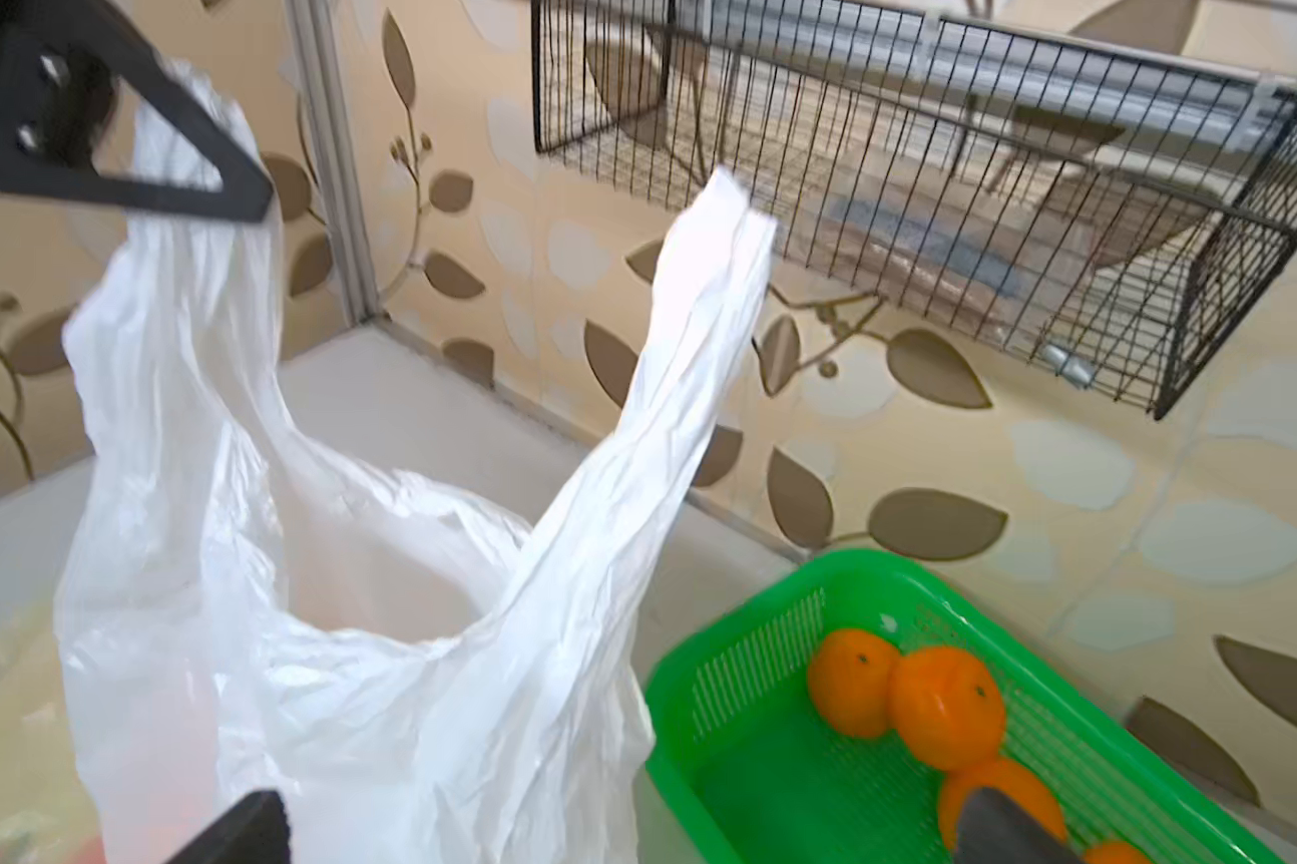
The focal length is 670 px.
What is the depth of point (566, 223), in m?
0.664
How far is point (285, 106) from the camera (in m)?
0.766
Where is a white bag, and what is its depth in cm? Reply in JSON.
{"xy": [293, 553], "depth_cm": 30.2}
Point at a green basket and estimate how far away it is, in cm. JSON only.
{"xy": [808, 812], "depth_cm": 47.2}
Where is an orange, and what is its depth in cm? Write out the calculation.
Position in the image: (948, 704)
Opposite edges: (890, 709), (1004, 709)
Apparent size = 1004 - 890 = 114 px
True size ≈ 7.3 cm
Depth = focal length × true size / apparent size = 670 × 7.3 / 114 = 42.9 cm
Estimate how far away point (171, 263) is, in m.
0.252
